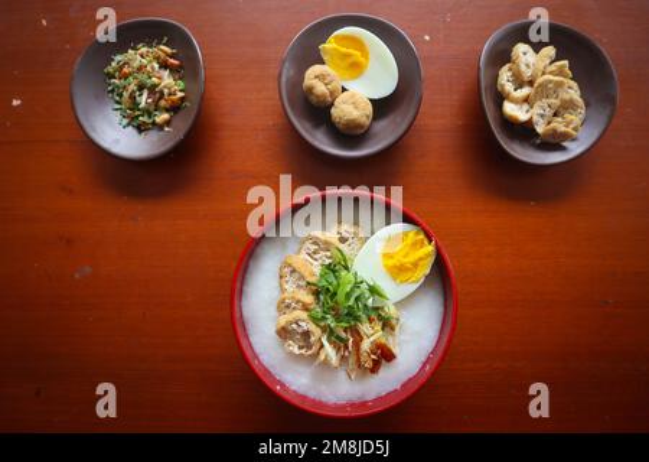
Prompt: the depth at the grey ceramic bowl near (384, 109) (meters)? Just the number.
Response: 0.541

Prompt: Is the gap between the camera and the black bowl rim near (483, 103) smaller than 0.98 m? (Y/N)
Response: Y

